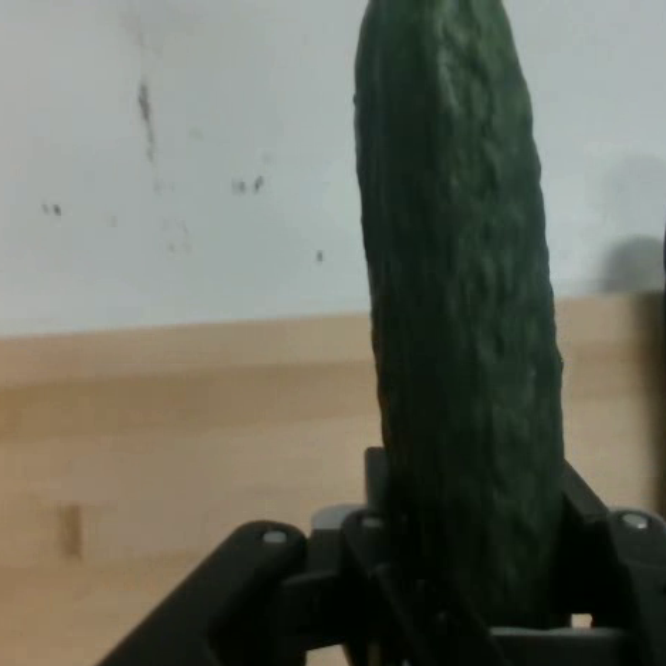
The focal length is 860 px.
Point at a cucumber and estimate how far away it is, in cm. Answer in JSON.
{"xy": [469, 365], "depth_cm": 13.0}
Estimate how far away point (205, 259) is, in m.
0.378
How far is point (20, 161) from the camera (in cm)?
38.7
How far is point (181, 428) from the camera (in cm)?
33.6
